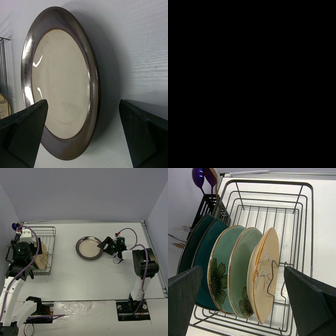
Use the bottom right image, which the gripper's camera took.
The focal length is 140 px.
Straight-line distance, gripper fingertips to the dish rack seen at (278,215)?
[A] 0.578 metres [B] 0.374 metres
B
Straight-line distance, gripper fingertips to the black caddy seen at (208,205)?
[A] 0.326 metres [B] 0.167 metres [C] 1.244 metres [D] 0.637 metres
A
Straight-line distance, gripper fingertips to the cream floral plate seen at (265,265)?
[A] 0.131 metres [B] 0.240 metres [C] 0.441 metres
A
